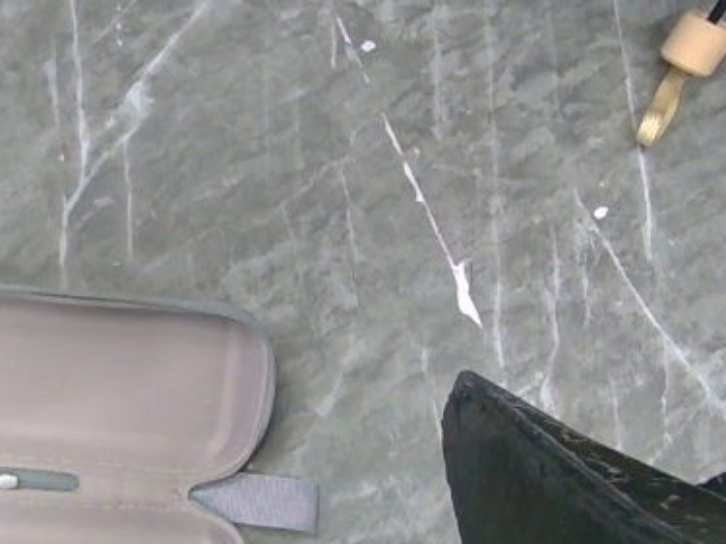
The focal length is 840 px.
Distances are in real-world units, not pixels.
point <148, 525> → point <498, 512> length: 25.0 centimeters.
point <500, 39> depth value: 45.4 centimeters.
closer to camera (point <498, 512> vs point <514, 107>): Point <498, 512>.
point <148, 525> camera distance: 33.7 centimeters.
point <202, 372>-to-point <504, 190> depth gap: 7.0 centimeters.
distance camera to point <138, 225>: 37.4 centimeters.
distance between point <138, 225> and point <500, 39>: 21.5 centimeters.
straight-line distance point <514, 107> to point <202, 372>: 21.1 centimeters.
